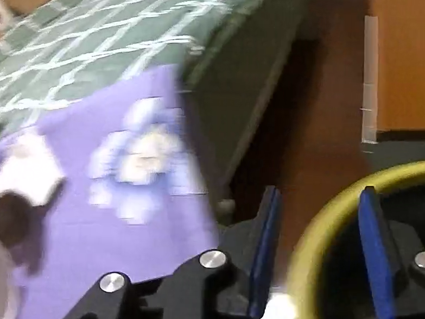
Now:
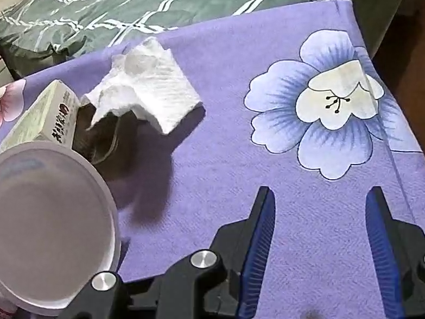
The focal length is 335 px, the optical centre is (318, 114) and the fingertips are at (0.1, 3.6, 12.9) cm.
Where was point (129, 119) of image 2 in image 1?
[14, 198]
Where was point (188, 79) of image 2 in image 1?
[54, 158]
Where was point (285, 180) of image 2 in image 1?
[110, 229]
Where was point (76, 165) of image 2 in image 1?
out of view
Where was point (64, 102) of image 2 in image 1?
out of view
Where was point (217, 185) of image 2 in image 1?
[73, 239]
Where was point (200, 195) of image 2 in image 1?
[65, 248]
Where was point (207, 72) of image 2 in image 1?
[67, 150]
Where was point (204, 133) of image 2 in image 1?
[67, 200]
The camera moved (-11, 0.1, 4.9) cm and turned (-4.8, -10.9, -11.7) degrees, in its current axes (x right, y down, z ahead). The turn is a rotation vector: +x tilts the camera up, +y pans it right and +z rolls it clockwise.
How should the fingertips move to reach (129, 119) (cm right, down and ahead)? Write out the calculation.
In image 1: (14, 198)
Lens distortion: too large to triangulate
Estimated depth ≈ 21.6 cm
Right of the camera ≈ -13.7 cm
Down from the camera ≈ 0.3 cm
From the fingertips = (right, down, depth) - fingertips = (-13.7, 0.3, 21.6) - (0.1, 3.6, 12.9) = (-13.8, -3.3, 8.7) cm
Would the fingertips close on that exact spot? no
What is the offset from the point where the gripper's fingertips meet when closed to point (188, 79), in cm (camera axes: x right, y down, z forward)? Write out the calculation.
In image 1: (54, 158)
Lens distortion: too large to triangulate
Estimated depth ≈ 27.3 cm
Right of the camera ≈ -11.3 cm
Down from the camera ≈ -3.1 cm
From the fingertips = (right, down, depth) - fingertips = (-11.3, -3.1, 27.3) - (0.1, 3.6, 12.9) = (-11.4, -6.7, 14.4) cm
Would the fingertips close on that exact spot? no
